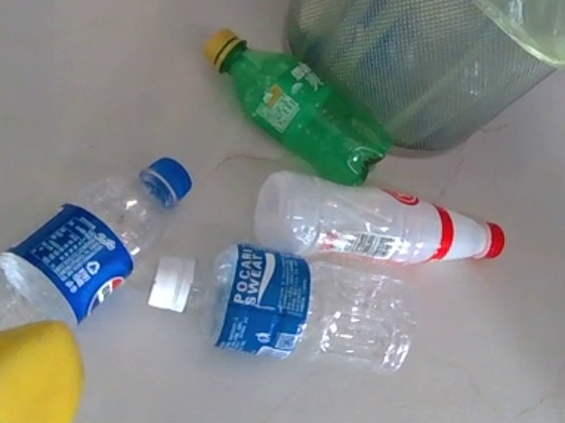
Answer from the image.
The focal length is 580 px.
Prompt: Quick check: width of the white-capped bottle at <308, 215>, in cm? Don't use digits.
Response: five centimetres

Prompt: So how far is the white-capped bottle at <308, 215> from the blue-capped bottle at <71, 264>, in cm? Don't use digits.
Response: fourteen centimetres

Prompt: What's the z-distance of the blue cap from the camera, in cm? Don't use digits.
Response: thirty-eight centimetres

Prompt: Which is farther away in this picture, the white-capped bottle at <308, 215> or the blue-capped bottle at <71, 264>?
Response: the white-capped bottle

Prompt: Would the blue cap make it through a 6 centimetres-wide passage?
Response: yes

